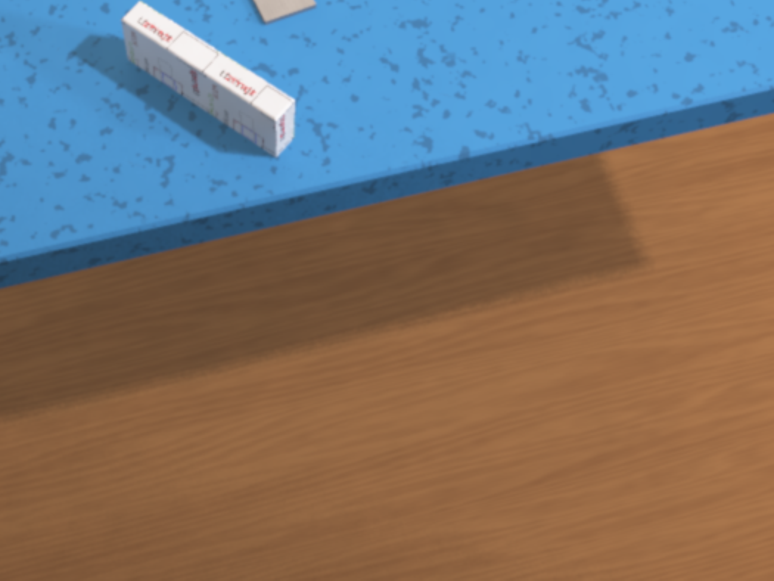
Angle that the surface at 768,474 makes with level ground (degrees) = 0
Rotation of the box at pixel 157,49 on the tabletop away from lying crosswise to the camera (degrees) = 35
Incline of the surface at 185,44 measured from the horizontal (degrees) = 0
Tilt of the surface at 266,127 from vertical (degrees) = 0
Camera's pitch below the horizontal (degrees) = 65
